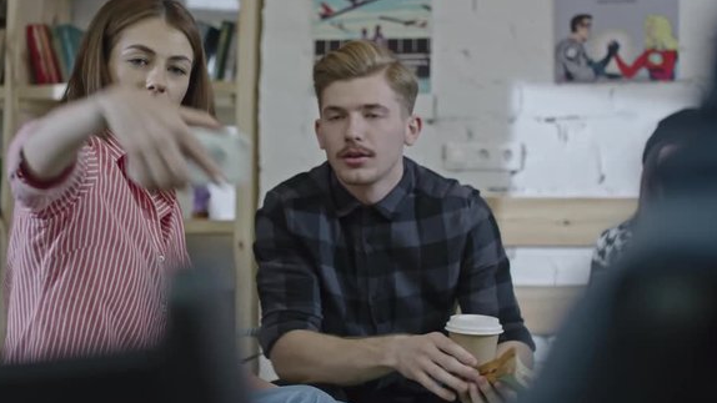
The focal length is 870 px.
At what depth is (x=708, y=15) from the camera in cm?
29

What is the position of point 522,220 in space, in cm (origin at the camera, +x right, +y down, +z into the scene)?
(44, 5, 234)

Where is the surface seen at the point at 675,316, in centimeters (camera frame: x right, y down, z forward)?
(8, 3, 23)

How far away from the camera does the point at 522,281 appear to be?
234 cm

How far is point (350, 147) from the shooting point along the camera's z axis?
150 centimetres

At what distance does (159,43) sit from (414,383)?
0.66m

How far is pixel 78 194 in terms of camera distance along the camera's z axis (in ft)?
3.23

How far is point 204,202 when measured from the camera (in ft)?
8.59

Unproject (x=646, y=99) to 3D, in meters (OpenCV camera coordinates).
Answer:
(0.76, -0.27, 2.31)

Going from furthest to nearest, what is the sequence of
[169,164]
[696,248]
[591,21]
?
[591,21] > [169,164] > [696,248]

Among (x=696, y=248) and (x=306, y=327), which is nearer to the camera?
(x=696, y=248)

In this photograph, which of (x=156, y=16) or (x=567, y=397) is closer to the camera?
(x=567, y=397)

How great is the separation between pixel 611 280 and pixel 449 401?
1067mm

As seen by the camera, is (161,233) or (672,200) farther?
(161,233)

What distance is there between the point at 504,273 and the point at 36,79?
171cm

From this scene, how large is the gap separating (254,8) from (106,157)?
1465 mm

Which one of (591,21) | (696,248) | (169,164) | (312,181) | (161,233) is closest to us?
(696,248)

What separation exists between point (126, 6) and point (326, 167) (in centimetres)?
47

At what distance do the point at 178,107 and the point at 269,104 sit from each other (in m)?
1.85

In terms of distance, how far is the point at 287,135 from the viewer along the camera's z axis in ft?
8.06

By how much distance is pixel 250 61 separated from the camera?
8.05 ft

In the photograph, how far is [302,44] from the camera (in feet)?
8.10

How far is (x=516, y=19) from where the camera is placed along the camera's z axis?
7.77 ft
